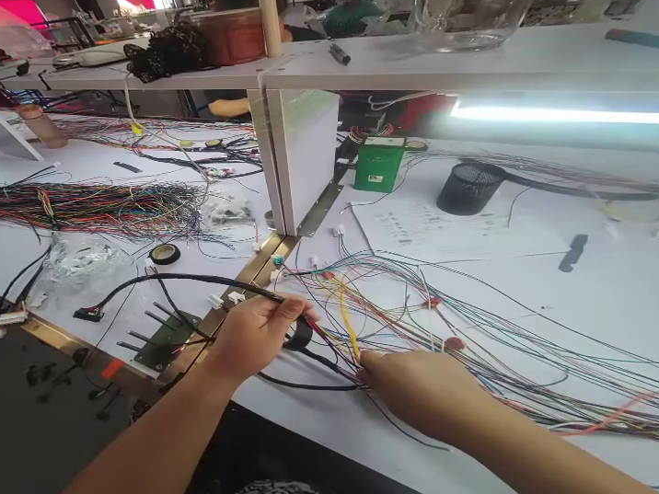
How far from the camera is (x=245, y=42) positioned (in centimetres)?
30.5

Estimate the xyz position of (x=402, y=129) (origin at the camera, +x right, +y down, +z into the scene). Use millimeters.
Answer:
(209, -452, 856)

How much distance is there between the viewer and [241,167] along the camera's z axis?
0.731 meters

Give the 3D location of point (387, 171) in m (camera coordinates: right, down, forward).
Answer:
(0.116, -0.208, 0.619)

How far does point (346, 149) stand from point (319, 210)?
33.4cm

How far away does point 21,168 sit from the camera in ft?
2.508

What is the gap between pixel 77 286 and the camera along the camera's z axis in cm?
39.1

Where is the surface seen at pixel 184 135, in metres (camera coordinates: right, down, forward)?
(-0.494, -0.512, 0.875)

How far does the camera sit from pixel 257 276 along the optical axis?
492mm

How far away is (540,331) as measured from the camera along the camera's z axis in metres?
0.463

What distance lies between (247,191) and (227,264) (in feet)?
0.848

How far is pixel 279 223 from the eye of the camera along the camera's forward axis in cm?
52.9

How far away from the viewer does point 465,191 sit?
577 mm

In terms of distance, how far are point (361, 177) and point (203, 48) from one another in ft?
1.397

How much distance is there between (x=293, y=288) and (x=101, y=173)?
774 mm

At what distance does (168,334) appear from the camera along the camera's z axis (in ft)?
1.324

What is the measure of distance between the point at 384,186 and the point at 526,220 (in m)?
0.257

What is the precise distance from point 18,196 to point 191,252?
1.964 ft
